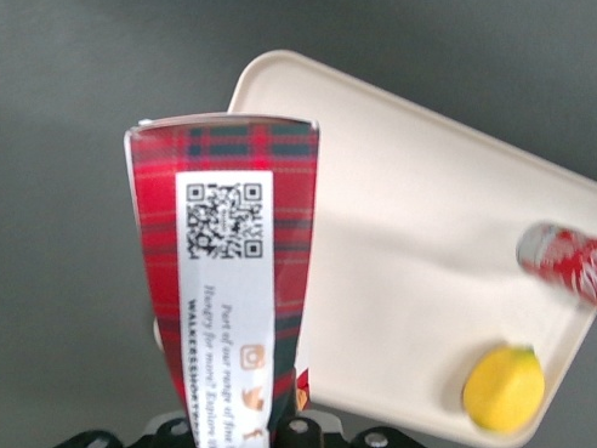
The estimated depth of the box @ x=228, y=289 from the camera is 9 centimetres.
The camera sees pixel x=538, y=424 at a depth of 48 centimetres.
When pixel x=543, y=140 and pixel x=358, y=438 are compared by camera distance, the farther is pixel x=543, y=140.
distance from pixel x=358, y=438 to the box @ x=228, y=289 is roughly 5 centimetres
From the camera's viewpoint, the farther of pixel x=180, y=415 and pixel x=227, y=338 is pixel x=180, y=415.
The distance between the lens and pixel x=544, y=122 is 41 centimetres.
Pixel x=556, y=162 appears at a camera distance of 42 centimetres.
